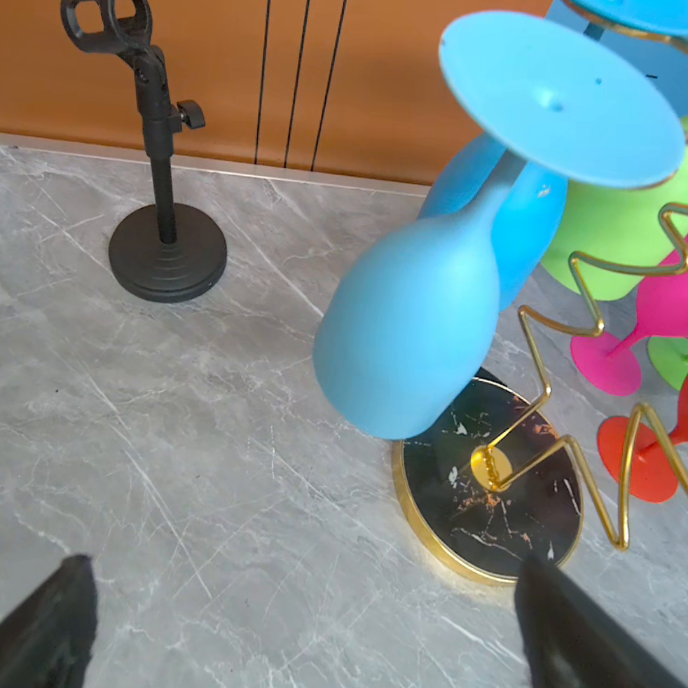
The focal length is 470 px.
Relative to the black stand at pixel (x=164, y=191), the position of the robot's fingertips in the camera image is lower.
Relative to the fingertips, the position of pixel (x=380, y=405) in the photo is higher.
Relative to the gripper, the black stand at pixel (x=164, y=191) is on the left.
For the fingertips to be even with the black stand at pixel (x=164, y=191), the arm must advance 13.5 inches.
